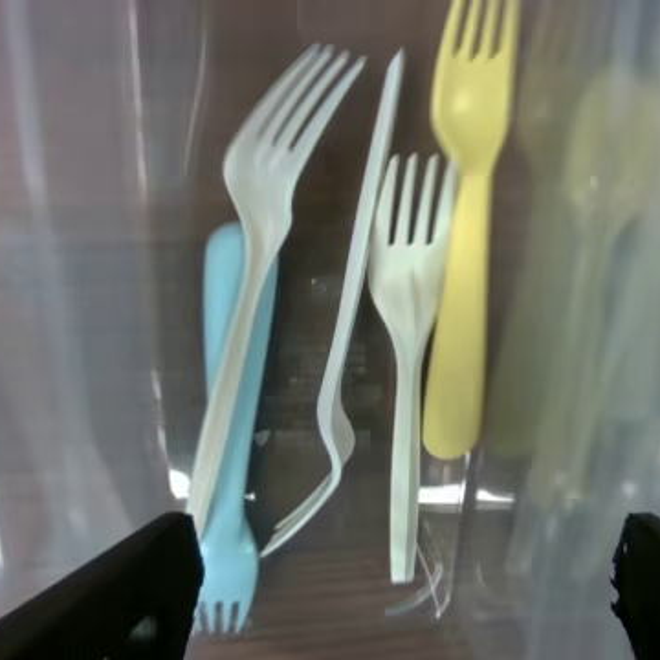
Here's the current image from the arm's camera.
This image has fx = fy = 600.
lateral correction for the pale blue utensil near x=228, y=541:
left 6.9 cm
the pale blue utensil near x=228, y=541 vertical displacement from fingertip boresight, wrist camera:
down 9.7 cm
the white fork near x=270, y=149 L-R distance from jaws:
left 4.5 cm
